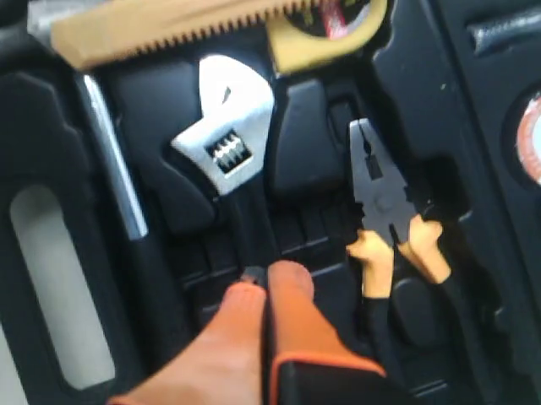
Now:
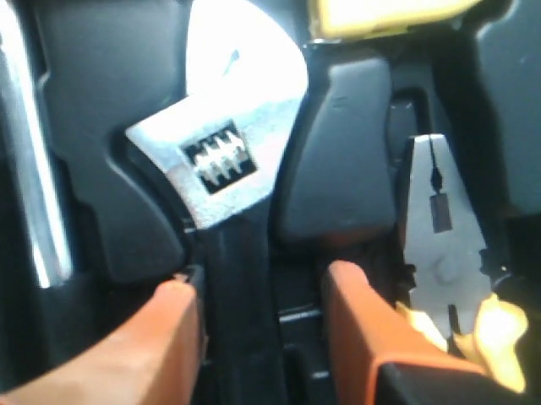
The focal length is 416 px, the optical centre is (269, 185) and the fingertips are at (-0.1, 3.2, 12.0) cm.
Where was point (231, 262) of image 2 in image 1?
[244, 214]
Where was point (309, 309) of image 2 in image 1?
[301, 243]
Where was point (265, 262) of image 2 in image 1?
[265, 213]
